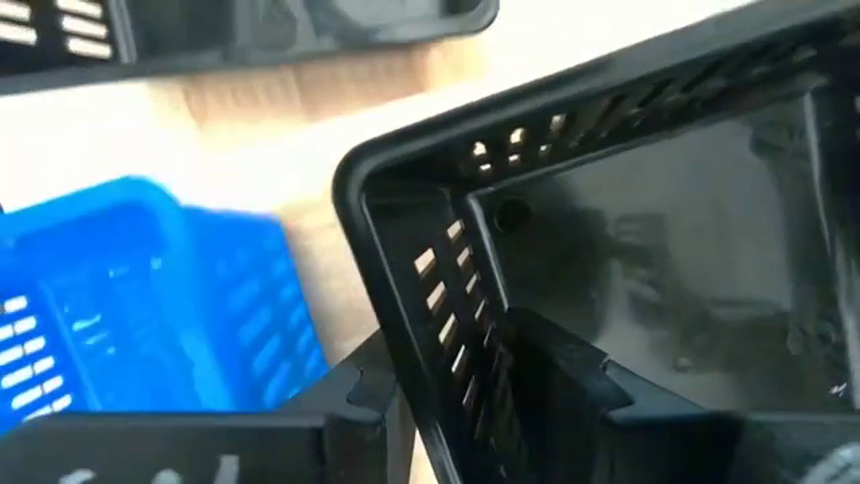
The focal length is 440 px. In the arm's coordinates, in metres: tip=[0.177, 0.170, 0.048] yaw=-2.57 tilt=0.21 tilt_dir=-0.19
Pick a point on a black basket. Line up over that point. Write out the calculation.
Black basket: at (645, 242)
Where the gripper would land: (469, 319)
Gap right in the picture ≈ 0.049 m
Gap up in the picture ≈ 0.016 m
Picture right, in the arm's axes = (cos(yaw), sin(yaw)) = (cos(-2.57), sin(-2.57)) = (-0.841, -0.541)
Picture up, in the arm's axes = (-sin(yaw), cos(yaw)) = (0.541, -0.841)
Move = gap right * picture right + gap up * picture up = 0.049 * (-0.841, -0.541) + 0.016 * (0.541, -0.841) = (-0.033, -0.040) m
New position = tip + move = (0.177, 0.170) + (-0.033, -0.040) = (0.144, 0.130) m
Distance to move = sqrt((-0.033)^2 + (-0.040)^2) = 0.052 m
Lined up before moving (within 0.02 m)? 0.052 >= 0.02, so no
